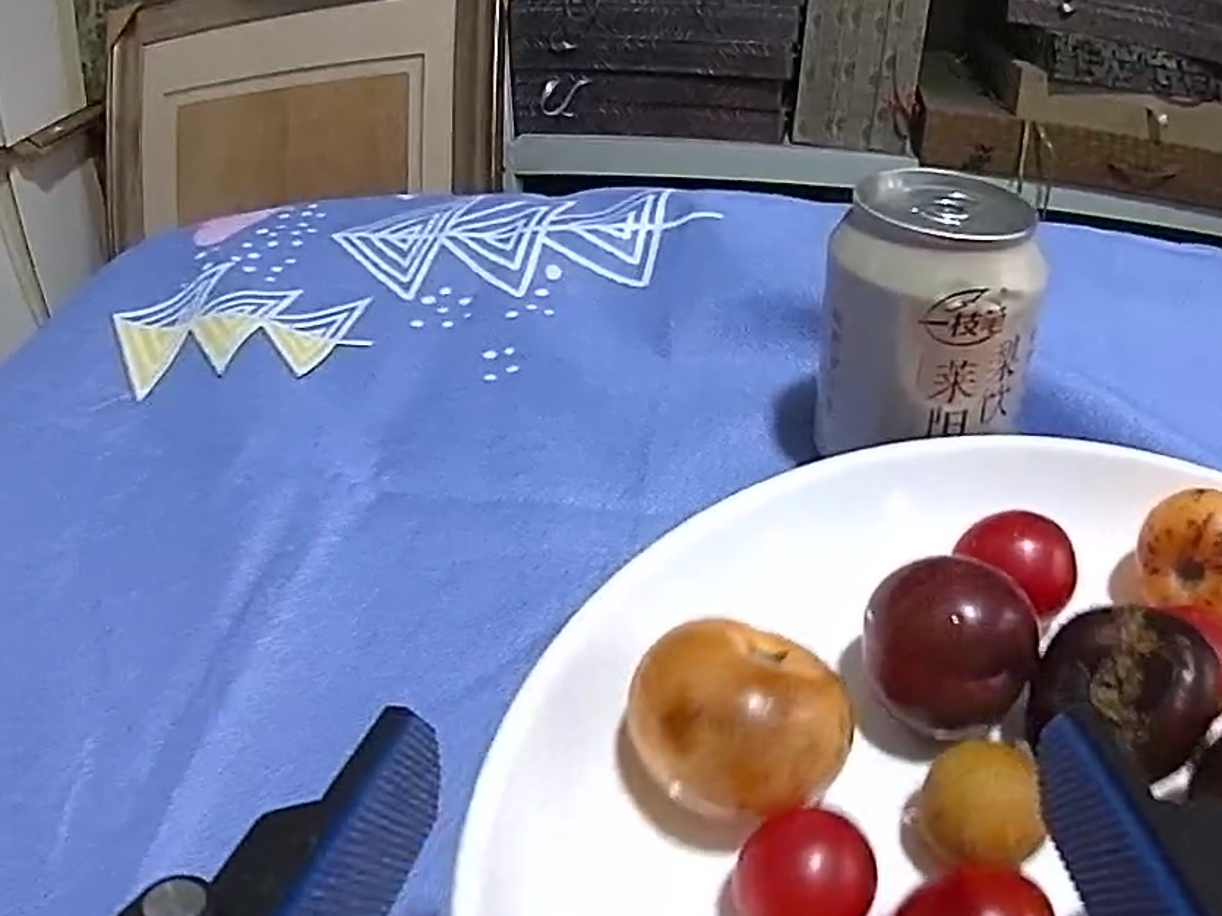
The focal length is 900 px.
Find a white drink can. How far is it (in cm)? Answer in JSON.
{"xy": [927, 313], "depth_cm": 23.2}
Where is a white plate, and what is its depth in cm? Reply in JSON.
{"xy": [574, 694], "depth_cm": 17.6}
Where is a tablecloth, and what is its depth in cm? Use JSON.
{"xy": [163, 547], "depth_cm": 24.3}
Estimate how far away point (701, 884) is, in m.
0.167
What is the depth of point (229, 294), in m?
0.361
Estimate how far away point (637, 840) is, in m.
0.169
